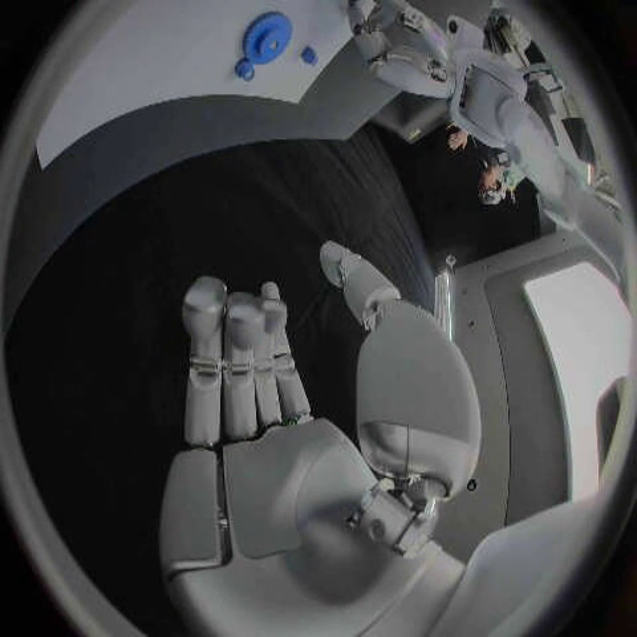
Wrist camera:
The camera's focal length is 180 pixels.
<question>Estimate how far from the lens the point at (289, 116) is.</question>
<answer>Around 28.6 cm</answer>
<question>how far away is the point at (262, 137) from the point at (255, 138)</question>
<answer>Around 1.8 cm</answer>
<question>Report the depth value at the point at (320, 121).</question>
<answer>Around 37.3 cm</answer>
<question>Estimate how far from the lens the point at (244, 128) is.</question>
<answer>Around 23.9 cm</answer>
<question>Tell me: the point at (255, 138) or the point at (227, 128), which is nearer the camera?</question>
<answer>The point at (227, 128)</answer>
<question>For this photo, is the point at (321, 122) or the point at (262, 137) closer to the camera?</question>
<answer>The point at (262, 137)</answer>
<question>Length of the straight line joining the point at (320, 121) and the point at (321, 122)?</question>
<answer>Around 1.3 cm</answer>
